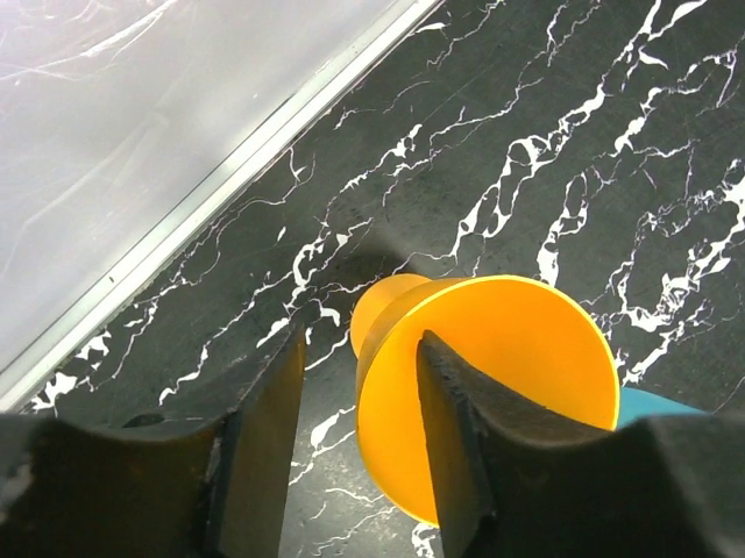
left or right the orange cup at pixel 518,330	right
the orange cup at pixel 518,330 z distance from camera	15.5 cm
